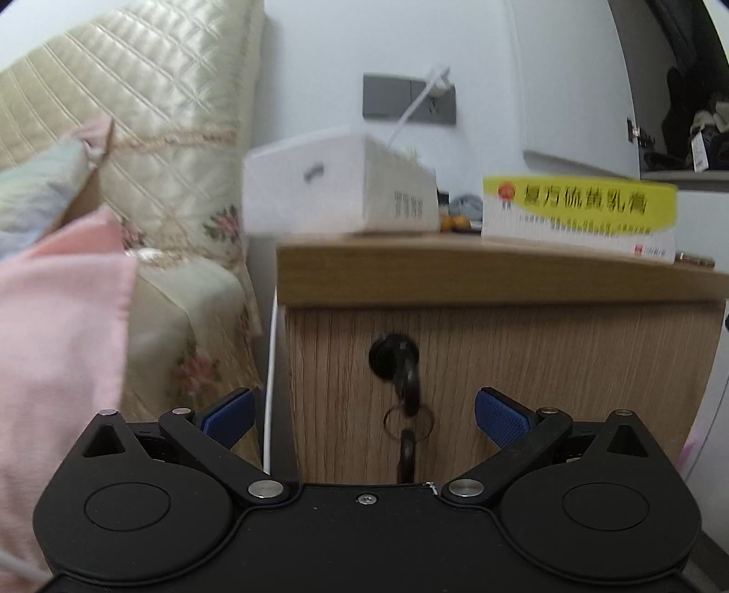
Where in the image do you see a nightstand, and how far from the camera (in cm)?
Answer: <501, 347>, 15.3 cm
